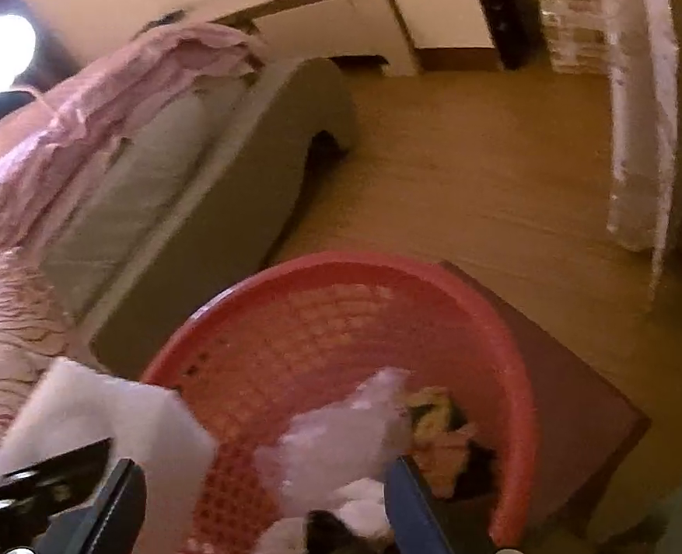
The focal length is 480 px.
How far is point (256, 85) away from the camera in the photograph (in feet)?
3.862

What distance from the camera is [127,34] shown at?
8.965 feet

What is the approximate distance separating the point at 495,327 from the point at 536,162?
1.004 metres

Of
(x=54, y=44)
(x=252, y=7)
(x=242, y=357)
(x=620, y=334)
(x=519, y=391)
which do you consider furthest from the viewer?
(x=54, y=44)

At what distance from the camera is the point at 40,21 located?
2.983 m

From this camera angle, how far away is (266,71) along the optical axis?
121.4cm

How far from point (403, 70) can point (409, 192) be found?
2.147ft

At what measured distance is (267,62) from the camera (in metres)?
1.242

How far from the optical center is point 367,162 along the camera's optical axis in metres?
1.294

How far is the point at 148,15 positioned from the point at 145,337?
8.118 feet

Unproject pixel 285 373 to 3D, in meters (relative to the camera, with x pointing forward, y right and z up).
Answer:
(0.279, -0.033, -0.057)

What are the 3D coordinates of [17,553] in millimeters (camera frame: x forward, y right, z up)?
(58, -55, -47)

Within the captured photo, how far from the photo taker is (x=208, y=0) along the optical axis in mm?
2197

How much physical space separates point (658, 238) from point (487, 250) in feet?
1.298

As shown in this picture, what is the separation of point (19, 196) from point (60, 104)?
15.47 inches

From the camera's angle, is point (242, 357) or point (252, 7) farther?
point (252, 7)

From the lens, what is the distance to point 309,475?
26.4 cm

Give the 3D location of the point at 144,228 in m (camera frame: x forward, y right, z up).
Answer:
(0.969, -0.417, 0.113)

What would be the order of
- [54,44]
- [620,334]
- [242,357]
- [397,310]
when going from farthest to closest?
[54,44] → [620,334] → [242,357] → [397,310]

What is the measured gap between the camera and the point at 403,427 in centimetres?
27.2

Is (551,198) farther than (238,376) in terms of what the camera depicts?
Yes

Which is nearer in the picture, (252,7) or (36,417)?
(36,417)
